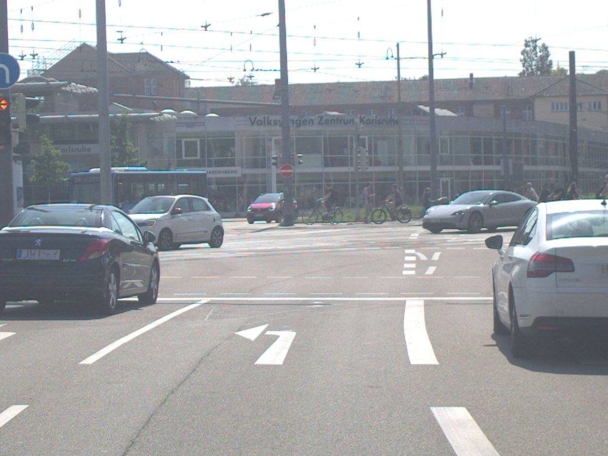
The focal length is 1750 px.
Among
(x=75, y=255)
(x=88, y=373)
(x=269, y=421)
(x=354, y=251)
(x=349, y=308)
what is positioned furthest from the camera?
(x=354, y=251)

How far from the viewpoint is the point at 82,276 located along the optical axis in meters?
21.3

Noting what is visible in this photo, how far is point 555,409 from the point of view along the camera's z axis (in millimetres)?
12505

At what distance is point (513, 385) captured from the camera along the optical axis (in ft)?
46.1

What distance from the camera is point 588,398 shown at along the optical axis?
13197mm

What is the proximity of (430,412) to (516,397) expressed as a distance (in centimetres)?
118

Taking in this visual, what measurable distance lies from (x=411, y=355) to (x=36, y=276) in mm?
6413

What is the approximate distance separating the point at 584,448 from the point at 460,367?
4.80 m

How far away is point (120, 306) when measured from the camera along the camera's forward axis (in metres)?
21.8

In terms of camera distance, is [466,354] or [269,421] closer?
[269,421]

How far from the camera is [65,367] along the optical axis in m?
15.0

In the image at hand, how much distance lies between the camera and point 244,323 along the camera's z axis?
2029cm

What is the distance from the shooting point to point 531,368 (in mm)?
15397

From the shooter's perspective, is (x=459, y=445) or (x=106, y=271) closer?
(x=459, y=445)

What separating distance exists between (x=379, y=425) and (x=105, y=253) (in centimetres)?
1034

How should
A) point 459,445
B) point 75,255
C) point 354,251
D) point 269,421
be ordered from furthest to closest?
point 354,251
point 75,255
point 269,421
point 459,445

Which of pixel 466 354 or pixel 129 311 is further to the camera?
pixel 129 311

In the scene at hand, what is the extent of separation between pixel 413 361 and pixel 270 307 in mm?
7351

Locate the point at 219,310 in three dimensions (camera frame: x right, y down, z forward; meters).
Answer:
(-1.09, 1.06, 22.55)

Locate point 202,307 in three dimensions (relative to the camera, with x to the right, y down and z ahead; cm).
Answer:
(-134, 105, 2315)

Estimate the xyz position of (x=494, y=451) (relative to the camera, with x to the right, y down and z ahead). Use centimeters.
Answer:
(114, 133, 1055)

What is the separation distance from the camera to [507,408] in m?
12.5

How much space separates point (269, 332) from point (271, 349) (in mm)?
2063
